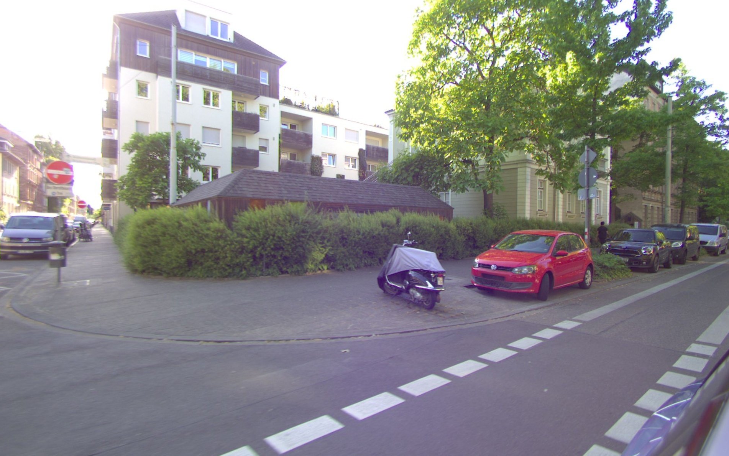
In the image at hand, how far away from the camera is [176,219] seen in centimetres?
970

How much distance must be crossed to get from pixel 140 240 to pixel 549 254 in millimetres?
10046

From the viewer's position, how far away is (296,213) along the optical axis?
9.97 metres

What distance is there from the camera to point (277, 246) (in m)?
9.71

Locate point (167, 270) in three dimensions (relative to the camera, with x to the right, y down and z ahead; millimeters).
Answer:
(-5054, 1047, 9683)

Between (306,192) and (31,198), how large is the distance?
290 ft

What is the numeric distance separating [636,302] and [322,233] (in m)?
7.17

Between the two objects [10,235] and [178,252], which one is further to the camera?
[10,235]

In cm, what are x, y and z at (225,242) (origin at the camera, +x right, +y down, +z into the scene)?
(-345, 36, 941)

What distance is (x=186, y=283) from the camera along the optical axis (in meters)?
8.89

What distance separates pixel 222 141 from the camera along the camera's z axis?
2932cm

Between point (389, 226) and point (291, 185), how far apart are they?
335 centimetres

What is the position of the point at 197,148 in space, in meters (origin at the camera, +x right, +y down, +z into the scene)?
(-10.15, -4.63, 22.85)

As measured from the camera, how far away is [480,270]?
27.8 feet

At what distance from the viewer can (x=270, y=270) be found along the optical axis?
958cm

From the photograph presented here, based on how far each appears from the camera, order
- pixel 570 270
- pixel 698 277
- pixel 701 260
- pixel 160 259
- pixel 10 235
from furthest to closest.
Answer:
pixel 701 260 > pixel 10 235 > pixel 698 277 > pixel 160 259 > pixel 570 270

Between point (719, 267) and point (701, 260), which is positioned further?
point (701, 260)

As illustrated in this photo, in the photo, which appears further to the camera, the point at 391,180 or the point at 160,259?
the point at 391,180

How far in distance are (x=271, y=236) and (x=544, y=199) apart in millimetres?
19269

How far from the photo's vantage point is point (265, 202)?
11.0 meters

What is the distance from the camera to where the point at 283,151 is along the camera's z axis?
1485 inches

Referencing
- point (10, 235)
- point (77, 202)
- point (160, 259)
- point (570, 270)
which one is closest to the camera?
point (570, 270)

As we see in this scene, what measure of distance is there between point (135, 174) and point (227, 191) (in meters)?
14.1
